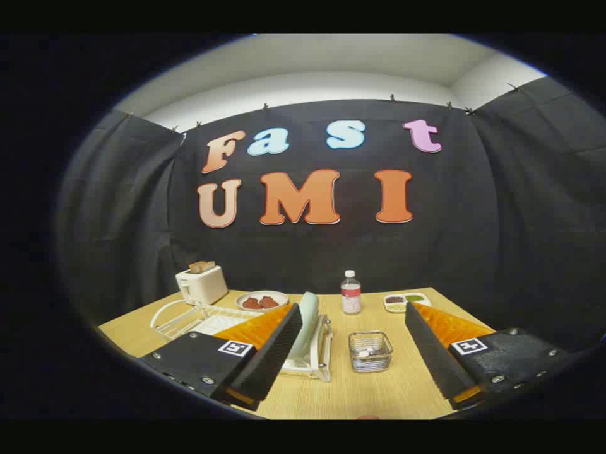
The range offset of the point at 409,124 beyond the point at 519,230 is 233 millimetres.
The range from the camera to the point at 336,312 is 603 millimetres.
From where the picture was taken, the rack near 317,359 is about 260 millimetres away.
The distance between the lens and the point at 388,309 is 550 millimetres.
